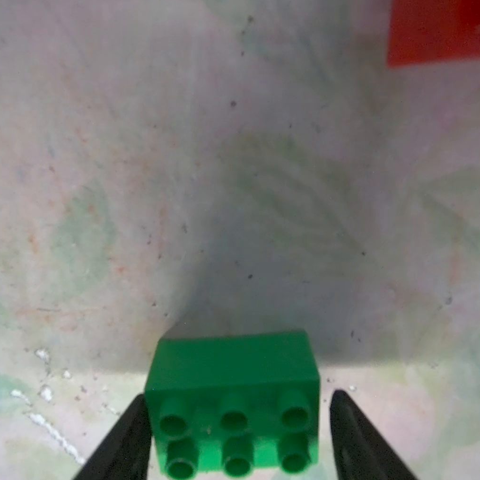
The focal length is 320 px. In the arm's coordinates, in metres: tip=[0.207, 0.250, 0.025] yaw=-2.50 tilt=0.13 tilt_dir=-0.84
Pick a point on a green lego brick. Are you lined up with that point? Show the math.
Green lego brick: at (231, 361)
Going straight down, the gripper lands at: (235, 405)
Error right in the image ≈ -0.001 m
Error up in the image ≈ 0.014 m
Image right, in the arm's axes = (cos(yaw), sin(yaw)) = (cos(-2.50), sin(-2.50)) = (-0.801, -0.598)
Image up, in the arm's axes = (-sin(yaw), cos(yaw)) = (0.598, -0.801)
Move = error right × image right + error up × image up = -0.001 × (-0.801, -0.598) + 0.014 × (0.598, -0.801) = (0.009, -0.011) m
Goal = tip + move = (0.207, 0.250) + (0.009, -0.011) = (0.216, 0.239) m
Distance to move = √(0.009² + (-0.011)²) = 0.014 m
Lined up (within 0.02 m)? 0.014 < 0.02, so yes
